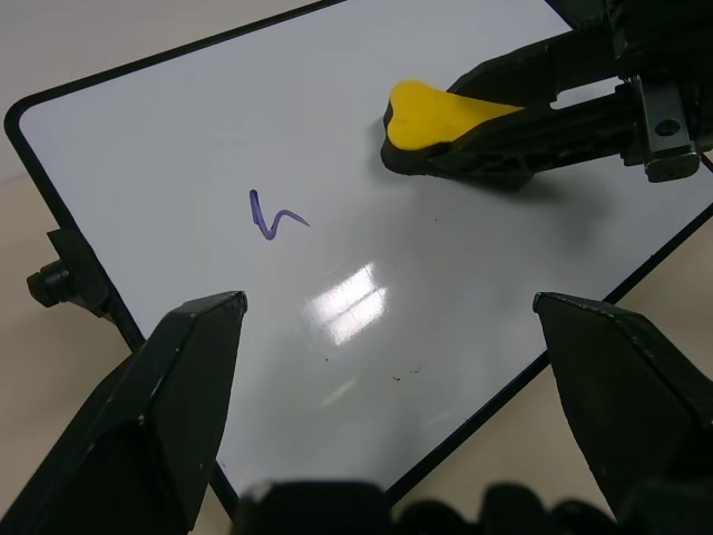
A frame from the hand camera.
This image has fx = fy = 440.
The estimated depth of the surface at [416, 135] from the camera is 6.9 inches.
The surface at [583, 287] has a depth from the camera of 7.2 inches.
Relative to the camera, the surface at [175, 204] sits at a depth of 6.4 inches.
Along the camera's viewing axis, the surface at [694, 158] is 5.1 inches out.
